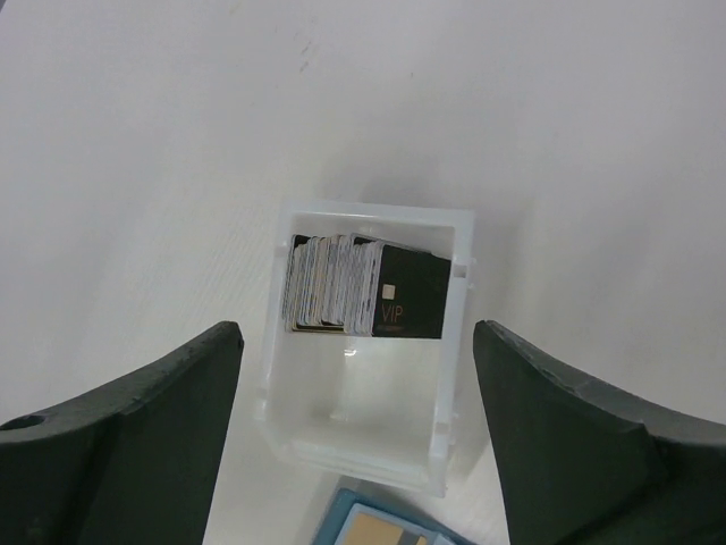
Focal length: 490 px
- How far is pixel (x=693, y=25) from where the picture was taken? (Unit: mm) A rough figure will do.
= 324
- What's the distance from my viewpoint to pixel (x=651, y=84)? (Unit: mm) A rough figure will do.
= 329
- What distance is pixel (x=390, y=469) from the camera at? (Unit: mm) A rough figure will do.
= 317
- I'd like the distance from the camera to pixel (x=184, y=116). (Unit: mm) A rough figure will do.
= 427
